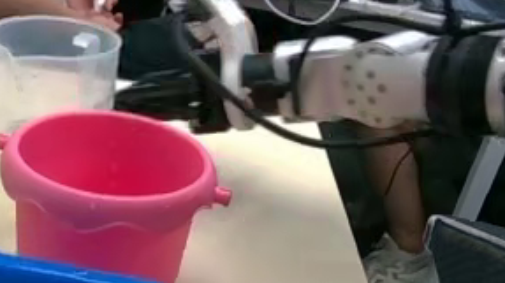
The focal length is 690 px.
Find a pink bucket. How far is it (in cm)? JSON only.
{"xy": [92, 224], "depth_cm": 33.5}
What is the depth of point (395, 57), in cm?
44.0
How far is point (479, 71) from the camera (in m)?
0.405
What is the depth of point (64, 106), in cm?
47.9
